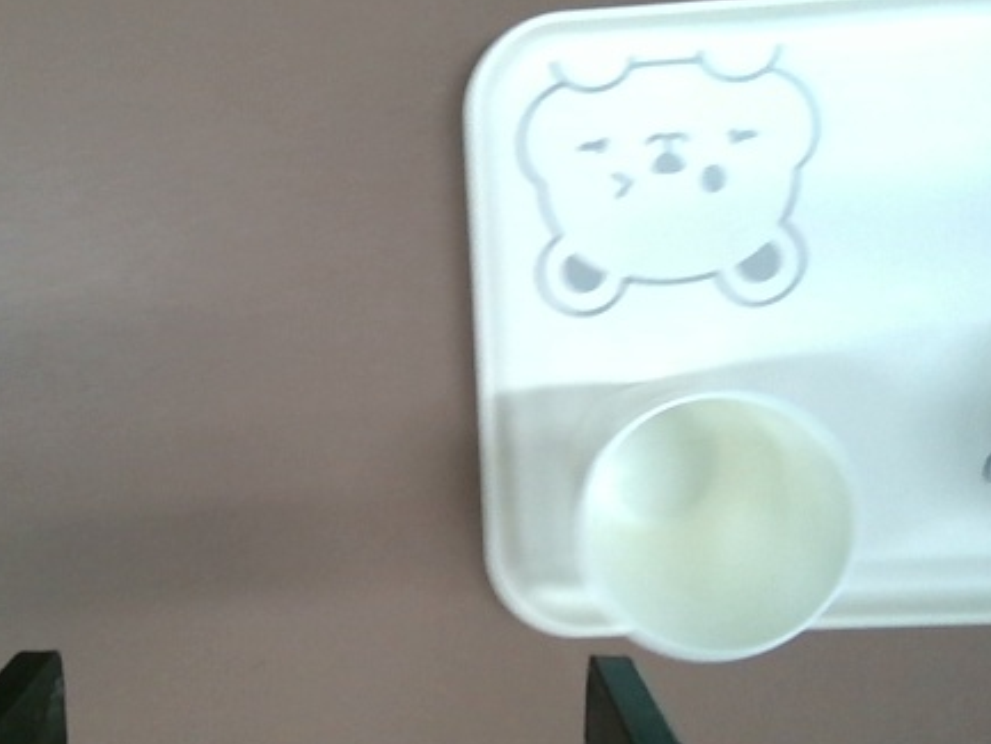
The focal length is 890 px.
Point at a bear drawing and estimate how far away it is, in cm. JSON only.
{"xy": [664, 163], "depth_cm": 31.1}
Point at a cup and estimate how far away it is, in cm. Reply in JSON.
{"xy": [717, 511], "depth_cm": 32.6}
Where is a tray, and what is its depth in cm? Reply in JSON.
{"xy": [827, 202], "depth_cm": 30.9}
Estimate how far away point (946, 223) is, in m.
0.31
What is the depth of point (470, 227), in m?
0.32
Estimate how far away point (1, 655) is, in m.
0.36
